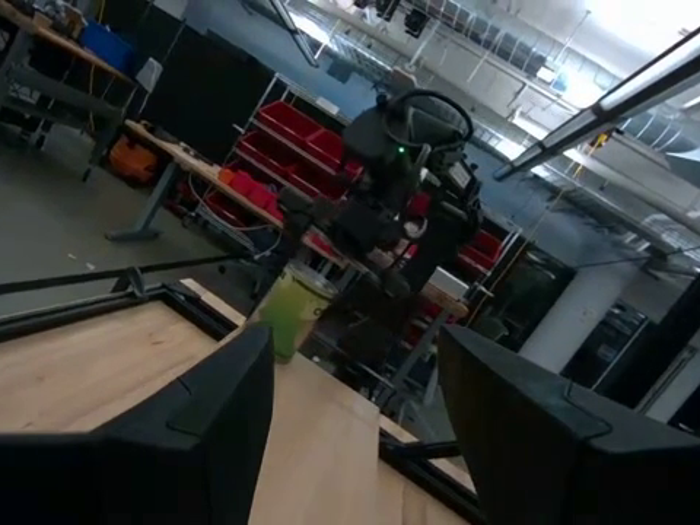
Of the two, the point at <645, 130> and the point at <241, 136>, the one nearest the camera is the point at <645, 130>.
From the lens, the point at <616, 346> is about 4.85 m away.
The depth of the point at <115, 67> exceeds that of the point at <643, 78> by 1.10 m.
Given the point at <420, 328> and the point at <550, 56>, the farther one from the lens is the point at <550, 56>.
